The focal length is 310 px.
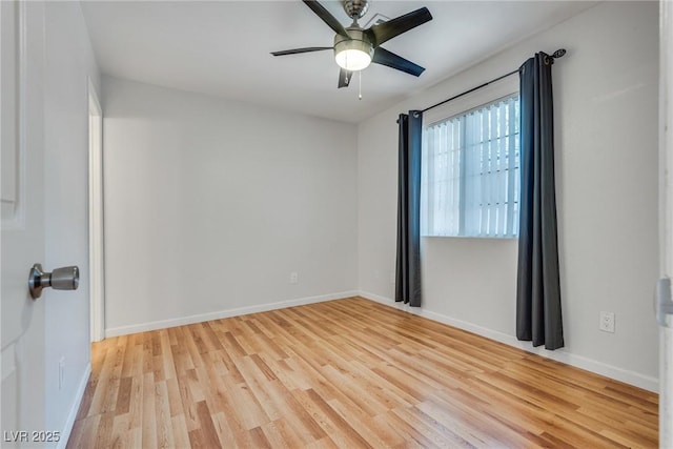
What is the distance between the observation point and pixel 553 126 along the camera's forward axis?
7.45 ft

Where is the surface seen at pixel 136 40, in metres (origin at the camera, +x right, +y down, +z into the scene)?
(-1.55, -1.42, 2.37)

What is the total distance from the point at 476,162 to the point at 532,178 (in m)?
0.56

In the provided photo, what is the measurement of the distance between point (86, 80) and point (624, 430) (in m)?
3.83

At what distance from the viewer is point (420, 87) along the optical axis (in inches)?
130

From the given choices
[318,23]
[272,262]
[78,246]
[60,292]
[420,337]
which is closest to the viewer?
[60,292]

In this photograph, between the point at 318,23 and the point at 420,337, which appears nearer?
the point at 318,23

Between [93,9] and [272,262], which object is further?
[272,262]

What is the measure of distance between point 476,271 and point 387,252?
126 cm

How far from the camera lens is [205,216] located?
3332 millimetres

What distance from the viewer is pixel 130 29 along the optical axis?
2.25 m

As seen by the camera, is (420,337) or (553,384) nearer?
(553,384)

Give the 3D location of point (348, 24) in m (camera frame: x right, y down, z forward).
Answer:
(0.09, -1.48, 2.27)

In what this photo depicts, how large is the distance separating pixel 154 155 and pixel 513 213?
11.1 ft

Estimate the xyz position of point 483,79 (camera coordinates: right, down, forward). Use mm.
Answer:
(1320, -1306, 2758)

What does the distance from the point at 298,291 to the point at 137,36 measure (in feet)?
9.80

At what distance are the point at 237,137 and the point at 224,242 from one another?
122 cm

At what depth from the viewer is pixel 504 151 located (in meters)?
2.58

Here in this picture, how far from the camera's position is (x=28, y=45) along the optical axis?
0.58 m

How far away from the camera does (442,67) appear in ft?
9.36

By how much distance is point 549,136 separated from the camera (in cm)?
224

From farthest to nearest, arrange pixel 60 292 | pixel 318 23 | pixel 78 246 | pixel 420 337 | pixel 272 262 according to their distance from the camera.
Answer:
pixel 272 262, pixel 420 337, pixel 318 23, pixel 78 246, pixel 60 292

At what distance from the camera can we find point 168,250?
313 cm
